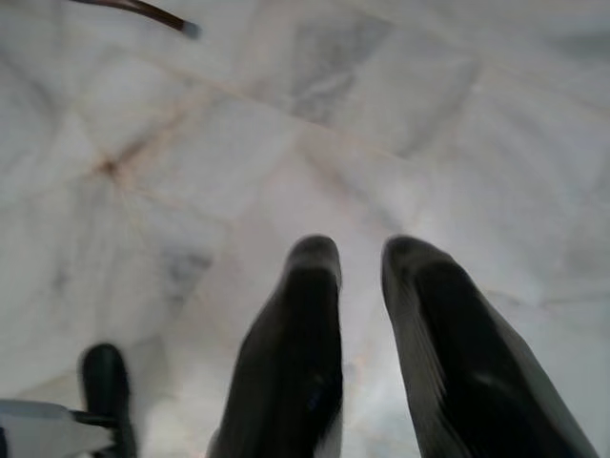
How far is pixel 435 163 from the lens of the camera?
2.310ft

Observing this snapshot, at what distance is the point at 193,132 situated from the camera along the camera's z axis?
723 mm

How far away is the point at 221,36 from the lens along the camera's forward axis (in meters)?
0.78

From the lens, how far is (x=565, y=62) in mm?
812

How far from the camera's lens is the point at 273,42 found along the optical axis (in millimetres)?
769

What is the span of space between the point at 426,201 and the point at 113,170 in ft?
1.89

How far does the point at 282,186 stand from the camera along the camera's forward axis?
0.69 meters

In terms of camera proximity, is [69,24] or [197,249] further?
[69,24]

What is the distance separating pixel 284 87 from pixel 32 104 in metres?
0.53

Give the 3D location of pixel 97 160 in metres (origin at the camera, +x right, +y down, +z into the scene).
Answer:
(-0.396, -0.122, 0.724)

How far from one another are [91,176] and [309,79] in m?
0.45

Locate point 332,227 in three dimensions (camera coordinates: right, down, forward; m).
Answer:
(0.044, 0.004, 0.676)

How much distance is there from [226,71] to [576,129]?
0.72 metres

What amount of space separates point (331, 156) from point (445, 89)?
28.0 cm

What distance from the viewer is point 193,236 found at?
676mm

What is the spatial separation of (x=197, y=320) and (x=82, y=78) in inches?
22.06

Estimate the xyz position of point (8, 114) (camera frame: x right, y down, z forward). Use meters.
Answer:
(-0.615, -0.229, 0.788)

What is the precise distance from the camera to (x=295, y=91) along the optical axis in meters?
0.74

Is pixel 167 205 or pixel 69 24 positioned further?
pixel 69 24

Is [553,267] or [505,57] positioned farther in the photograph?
[505,57]

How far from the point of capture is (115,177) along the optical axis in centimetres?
70.7
